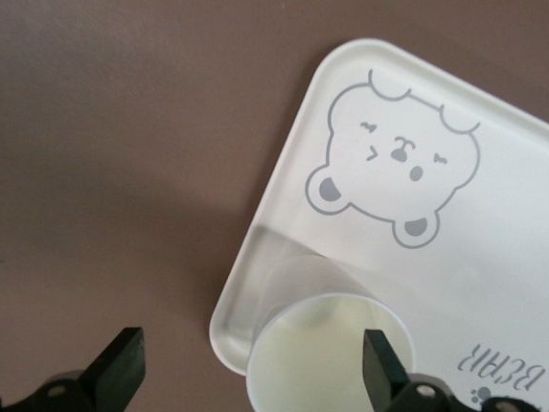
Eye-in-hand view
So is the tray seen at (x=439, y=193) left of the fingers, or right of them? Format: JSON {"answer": "right"}
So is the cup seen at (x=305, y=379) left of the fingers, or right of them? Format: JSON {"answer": "right"}
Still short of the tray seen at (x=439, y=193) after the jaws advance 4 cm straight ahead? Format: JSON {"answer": true}
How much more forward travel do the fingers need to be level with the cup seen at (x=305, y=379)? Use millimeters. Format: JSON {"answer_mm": 31}
